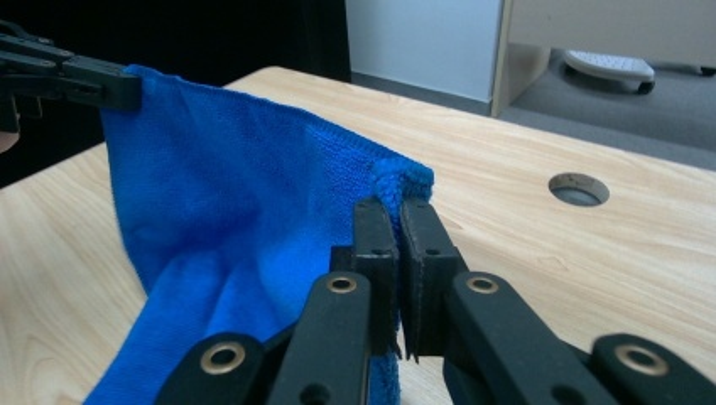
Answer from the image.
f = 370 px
nearest to cam (the spot at (x=622, y=164)|the spot at (x=338, y=208)): spot at (x=338, y=208)
the spot at (x=147, y=83) distance from lens (m): 0.231
real distance the spot at (x=480, y=282) to the spot at (x=622, y=164) (m): 0.373
lens-to-spot at (x=392, y=134) distance (m): 0.444
the spot at (x=480, y=282) camera distance (m): 0.069
the spot at (x=321, y=304) distance to camera (m): 0.063
